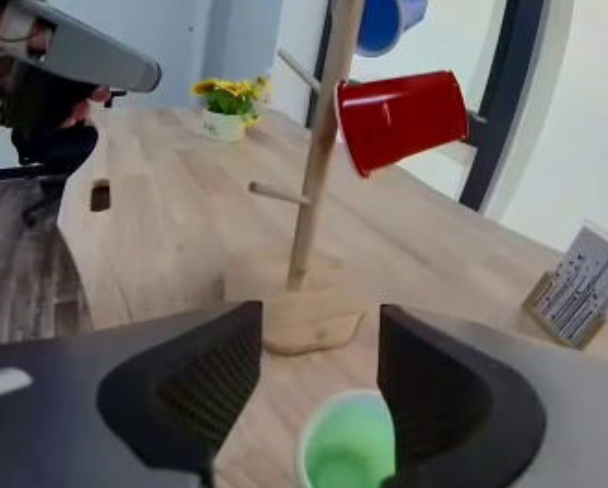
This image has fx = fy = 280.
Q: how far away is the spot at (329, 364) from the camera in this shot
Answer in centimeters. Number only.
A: 25.4
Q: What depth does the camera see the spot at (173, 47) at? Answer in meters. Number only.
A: 1.550
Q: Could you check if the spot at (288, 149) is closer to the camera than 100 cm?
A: yes
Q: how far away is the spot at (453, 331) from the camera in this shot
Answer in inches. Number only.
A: 3.4
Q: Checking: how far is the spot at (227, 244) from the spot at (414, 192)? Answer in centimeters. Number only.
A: 46.0
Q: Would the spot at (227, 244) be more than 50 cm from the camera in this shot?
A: no
